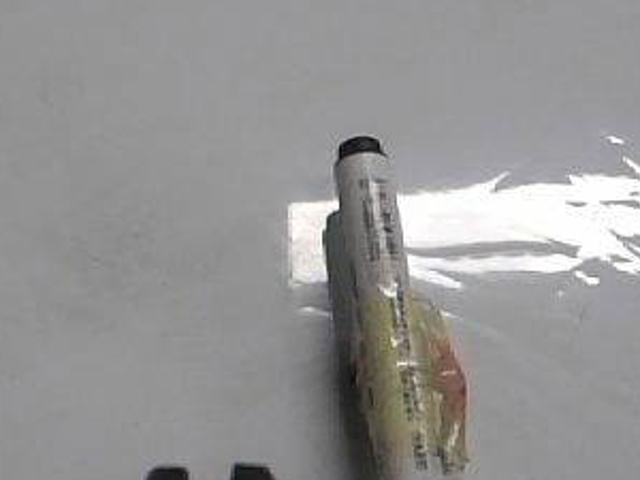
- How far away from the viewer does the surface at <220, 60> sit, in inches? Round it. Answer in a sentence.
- The surface at <220, 60> appears at a camera distance of 14 in.
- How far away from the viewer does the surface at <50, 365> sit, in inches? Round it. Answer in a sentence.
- The surface at <50, 365> appears at a camera distance of 11 in.
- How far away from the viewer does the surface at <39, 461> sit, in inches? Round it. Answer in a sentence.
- The surface at <39, 461> appears at a camera distance of 11 in.
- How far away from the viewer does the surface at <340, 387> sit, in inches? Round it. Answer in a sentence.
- The surface at <340, 387> appears at a camera distance of 12 in.
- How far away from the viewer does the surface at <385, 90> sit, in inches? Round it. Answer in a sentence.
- The surface at <385, 90> appears at a camera distance of 13 in.
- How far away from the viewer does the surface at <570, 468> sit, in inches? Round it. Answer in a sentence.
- The surface at <570, 468> appears at a camera distance of 11 in.
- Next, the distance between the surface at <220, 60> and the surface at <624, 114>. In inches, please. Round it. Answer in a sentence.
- The distance of the surface at <220, 60> from the surface at <624, 114> is about 5 in.
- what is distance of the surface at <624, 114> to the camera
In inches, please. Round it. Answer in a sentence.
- By my estimate, the surface at <624, 114> is 14 in from the camera.
